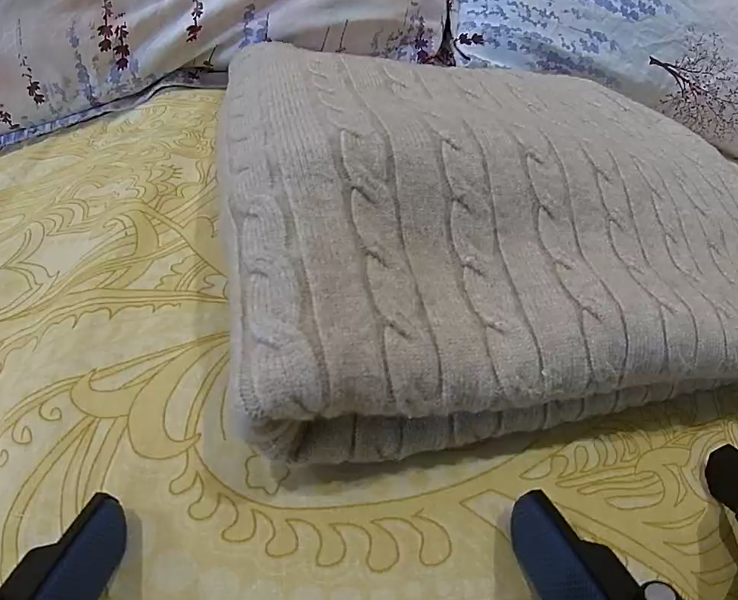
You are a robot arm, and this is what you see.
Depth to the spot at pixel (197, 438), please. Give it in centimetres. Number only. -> 11.6
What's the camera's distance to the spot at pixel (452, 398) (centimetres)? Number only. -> 10.0
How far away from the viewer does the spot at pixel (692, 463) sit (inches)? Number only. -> 4.8
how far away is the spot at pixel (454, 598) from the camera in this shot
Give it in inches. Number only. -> 3.7
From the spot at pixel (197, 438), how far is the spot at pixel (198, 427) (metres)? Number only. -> 0.003
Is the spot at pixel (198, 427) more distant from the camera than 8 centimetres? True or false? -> True.
